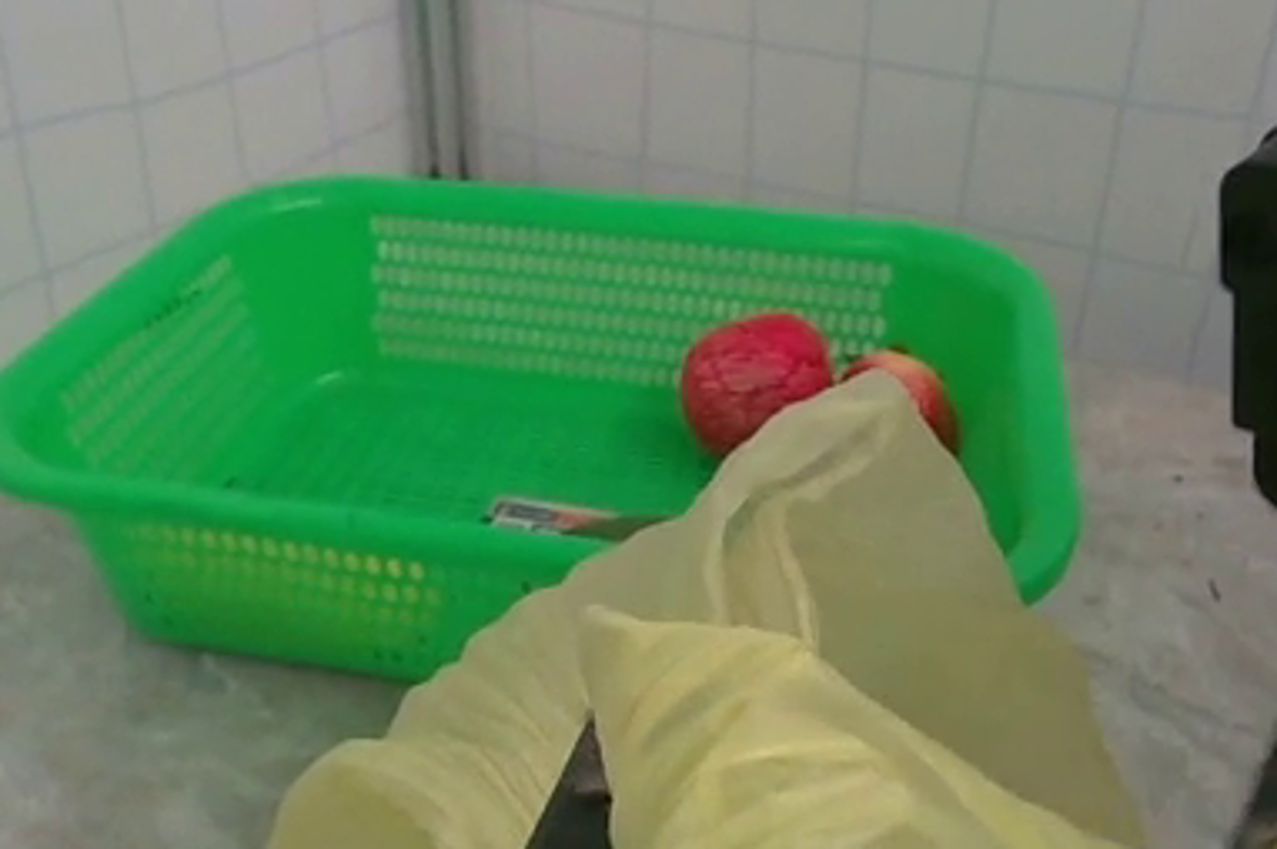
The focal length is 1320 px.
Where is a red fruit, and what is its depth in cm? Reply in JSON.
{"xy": [763, 362], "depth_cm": 54.8}
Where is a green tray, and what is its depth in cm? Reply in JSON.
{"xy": [282, 422], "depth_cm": 61.0}
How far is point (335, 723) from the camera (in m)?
0.451
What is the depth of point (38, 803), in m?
0.421
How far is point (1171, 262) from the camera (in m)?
0.718
